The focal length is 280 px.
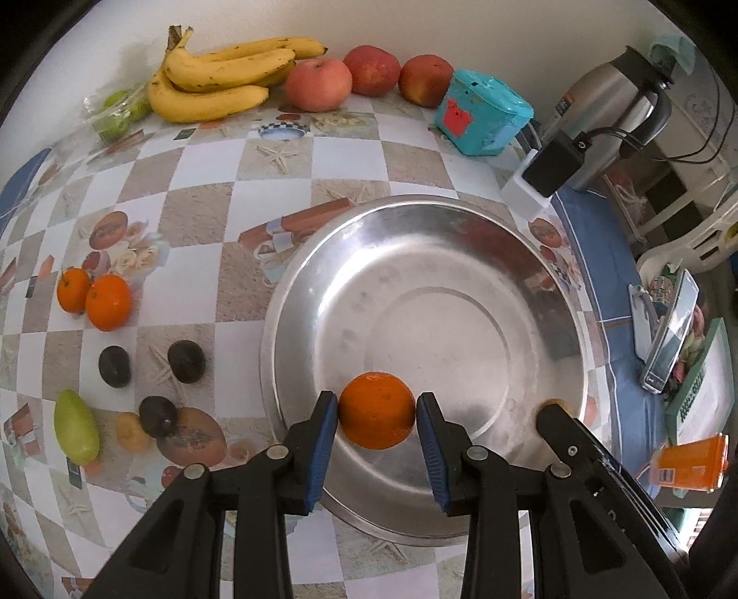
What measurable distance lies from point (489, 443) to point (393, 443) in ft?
0.336

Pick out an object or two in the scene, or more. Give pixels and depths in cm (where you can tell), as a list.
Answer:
- orange cup (689,466)
- green pear-like fruit (76,425)
- steel bowl (415,240): 20.6 cm
- steel kettle (608,106)
- small yellow fruit (131,431)
- charger block (548,167): 20.7 cm

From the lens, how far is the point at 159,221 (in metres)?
0.176

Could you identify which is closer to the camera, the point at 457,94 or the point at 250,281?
the point at 250,281

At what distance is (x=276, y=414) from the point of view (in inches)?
5.19

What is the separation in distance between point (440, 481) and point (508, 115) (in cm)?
31.4

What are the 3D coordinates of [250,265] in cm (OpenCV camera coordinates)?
(-8.7, -4.2, 18.4)

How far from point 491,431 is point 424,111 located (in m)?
0.370

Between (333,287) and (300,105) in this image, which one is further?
(300,105)

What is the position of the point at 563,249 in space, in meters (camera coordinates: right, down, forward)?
(0.216, -0.085, 0.264)

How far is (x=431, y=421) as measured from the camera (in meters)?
0.095

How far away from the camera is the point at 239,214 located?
19.2 cm

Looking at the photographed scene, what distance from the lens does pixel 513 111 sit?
0.200m

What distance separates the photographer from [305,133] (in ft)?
0.752

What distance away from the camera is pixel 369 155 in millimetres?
235

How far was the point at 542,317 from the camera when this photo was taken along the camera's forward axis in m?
0.211

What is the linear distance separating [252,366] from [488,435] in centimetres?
17.0
